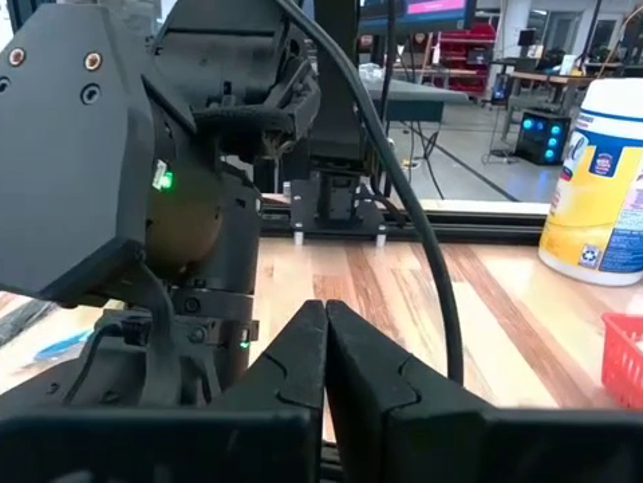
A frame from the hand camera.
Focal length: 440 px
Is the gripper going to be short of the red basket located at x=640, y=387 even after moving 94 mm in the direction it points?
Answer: Yes.
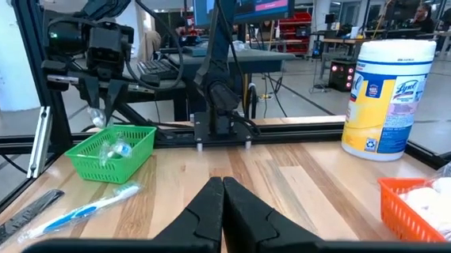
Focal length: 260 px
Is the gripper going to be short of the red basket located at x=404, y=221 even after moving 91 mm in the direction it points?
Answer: Yes.
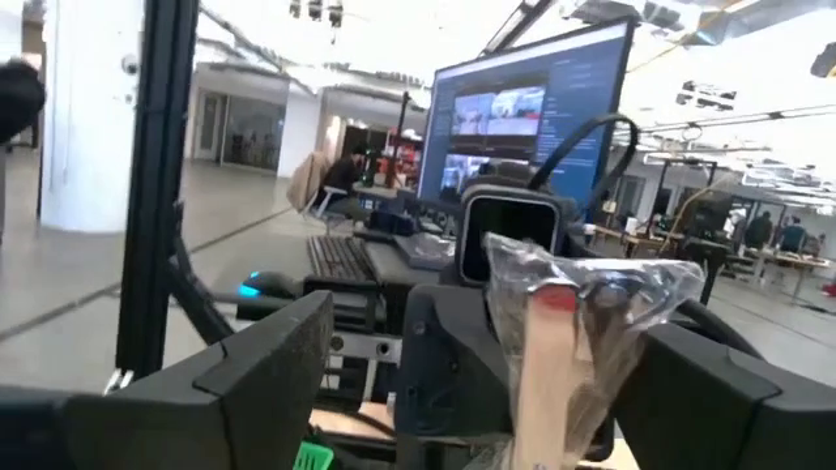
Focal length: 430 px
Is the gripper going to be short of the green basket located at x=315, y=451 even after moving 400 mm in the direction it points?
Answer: No.
